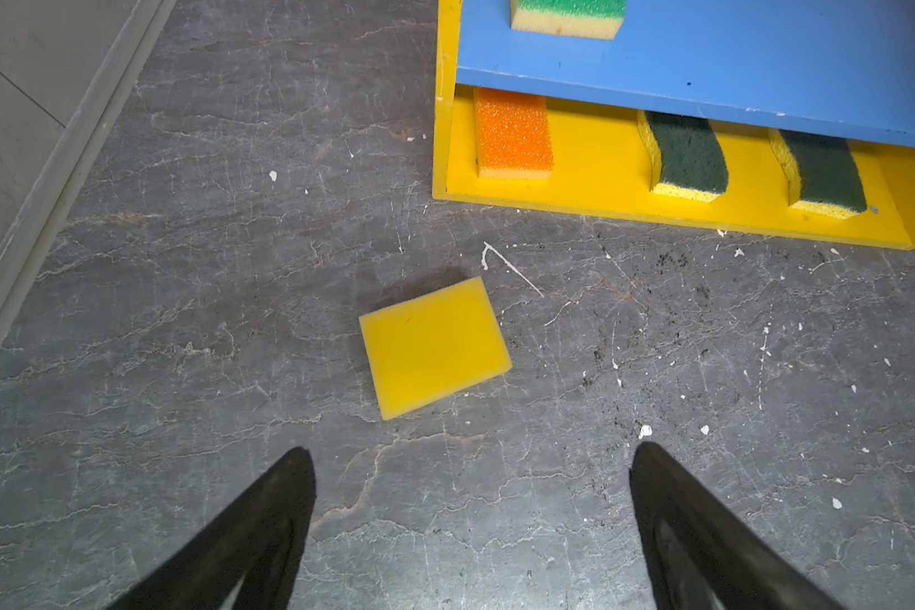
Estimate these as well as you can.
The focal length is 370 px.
To set a cup at the far right of the pair in the image, next to which object should it go, the yellow rectangular foam sponge located at x=432, y=339 or the green sponge located at x=682, y=144?
a: the green sponge
b: the yellow rectangular foam sponge
Answer:
a: the green sponge
If the gripper's lateral error is its position minus the orange sponge located at x=514, y=153's, with rightward positive in the camera view, is that error positive or negative?
a: negative
b: positive
Answer:
a: negative
Suppose the picture were reflected as in a mirror. Where would the orange sponge located at x=514, y=153 sit relative to the gripper, right or left?
a: left
b: right
Answer:
a: left
